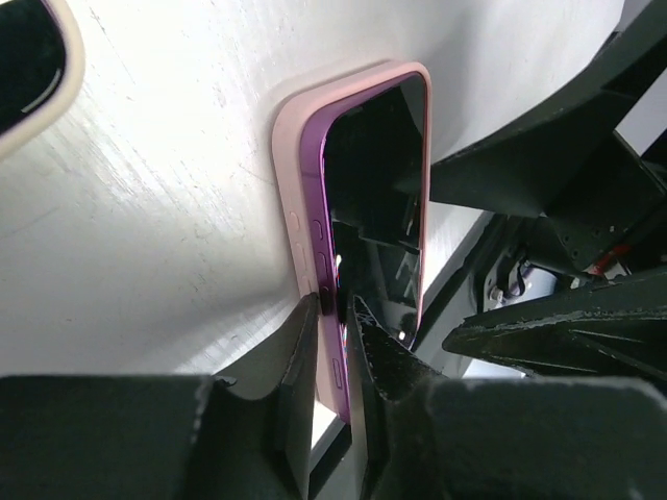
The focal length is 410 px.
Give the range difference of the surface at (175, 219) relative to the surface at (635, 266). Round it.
-3 in
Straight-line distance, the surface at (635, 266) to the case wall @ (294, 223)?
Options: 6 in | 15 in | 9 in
6 in
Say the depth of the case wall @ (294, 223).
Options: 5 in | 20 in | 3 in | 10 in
5 in
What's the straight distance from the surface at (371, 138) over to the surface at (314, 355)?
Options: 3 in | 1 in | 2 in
3 in
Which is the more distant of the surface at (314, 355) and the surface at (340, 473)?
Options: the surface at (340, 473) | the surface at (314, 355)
the surface at (340, 473)
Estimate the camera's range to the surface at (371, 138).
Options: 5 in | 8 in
5 in
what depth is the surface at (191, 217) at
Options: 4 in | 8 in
4 in
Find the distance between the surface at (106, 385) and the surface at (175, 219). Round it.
3 in
